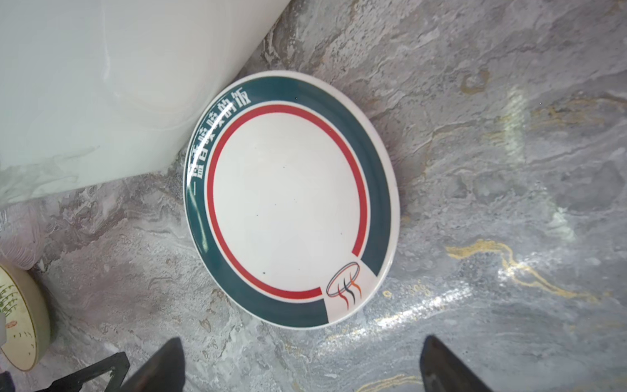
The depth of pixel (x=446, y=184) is 177 millimetres.
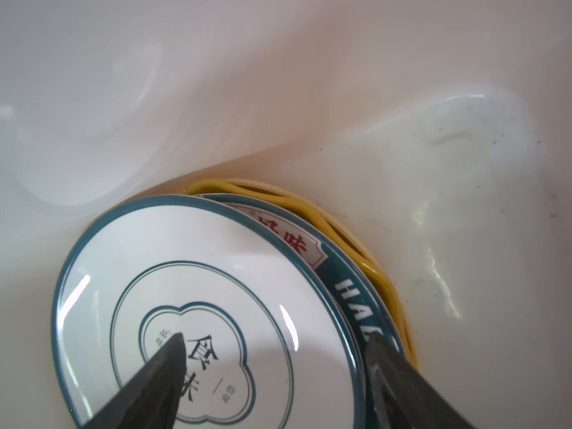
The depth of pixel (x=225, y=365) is 135 millimetres.
